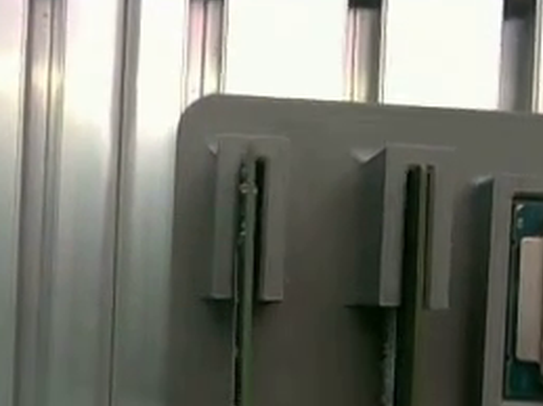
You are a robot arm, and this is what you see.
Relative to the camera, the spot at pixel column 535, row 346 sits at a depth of 193 millimeters.
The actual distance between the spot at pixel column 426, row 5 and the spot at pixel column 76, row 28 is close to 88 millimeters.
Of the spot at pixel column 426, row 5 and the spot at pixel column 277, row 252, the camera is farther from the spot at pixel column 426, row 5.
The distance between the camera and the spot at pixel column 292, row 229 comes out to 203 millimeters.
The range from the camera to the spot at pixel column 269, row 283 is 179 millimeters.
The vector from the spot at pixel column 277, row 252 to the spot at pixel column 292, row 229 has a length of 23 millimeters.
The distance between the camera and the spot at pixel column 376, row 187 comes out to 190 millimeters.
